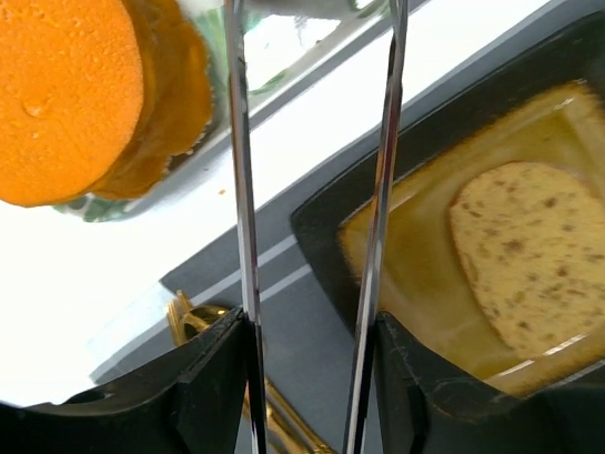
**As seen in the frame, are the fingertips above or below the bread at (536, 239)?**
The fingertips appear below the bread at (536, 239) in the frame.

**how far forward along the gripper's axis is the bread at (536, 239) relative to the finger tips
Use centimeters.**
Roughly 8.0cm.

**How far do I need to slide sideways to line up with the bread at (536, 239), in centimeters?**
I'd say 11.7cm to the right.

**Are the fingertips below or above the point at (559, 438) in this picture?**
In the picture, the fingertips are above the point at (559, 438).

